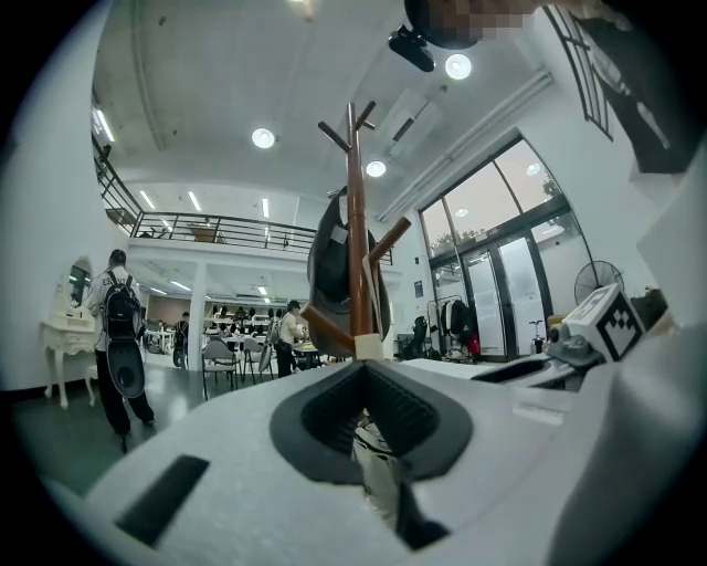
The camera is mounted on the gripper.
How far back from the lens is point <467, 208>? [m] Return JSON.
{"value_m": 3.38}
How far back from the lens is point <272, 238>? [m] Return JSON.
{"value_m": 3.73}
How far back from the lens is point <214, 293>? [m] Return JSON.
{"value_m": 3.67}
